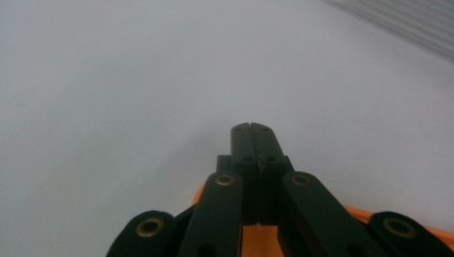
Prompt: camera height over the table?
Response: around 109 millimeters

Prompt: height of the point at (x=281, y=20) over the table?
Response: around 0 millimeters

